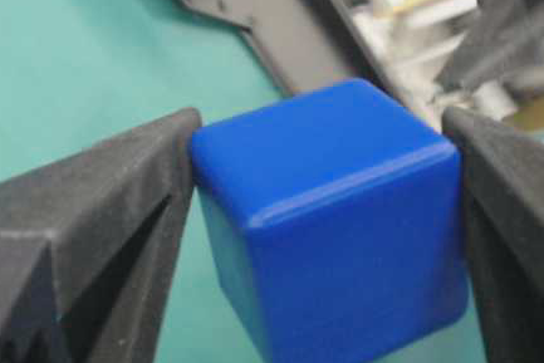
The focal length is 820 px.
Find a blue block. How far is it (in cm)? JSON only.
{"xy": [328, 187], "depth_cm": 11.6}
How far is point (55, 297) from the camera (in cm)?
9.1
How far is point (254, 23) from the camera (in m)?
0.66
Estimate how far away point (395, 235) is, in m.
0.12
